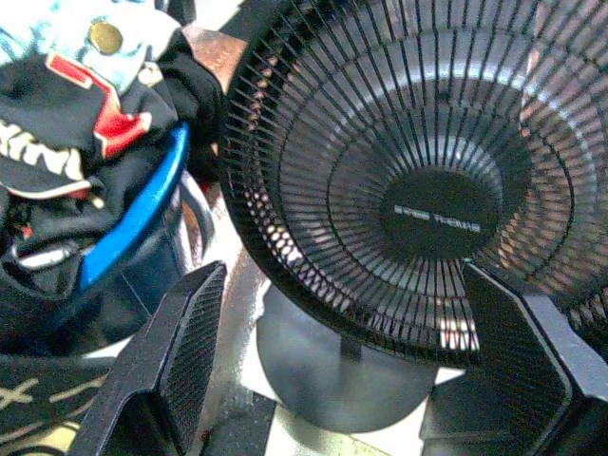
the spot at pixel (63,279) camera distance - 175 mm
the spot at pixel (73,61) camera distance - 202 mm
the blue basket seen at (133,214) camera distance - 206 mm
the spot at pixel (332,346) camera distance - 668 mm
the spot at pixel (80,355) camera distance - 203 mm
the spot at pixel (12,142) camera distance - 192 mm
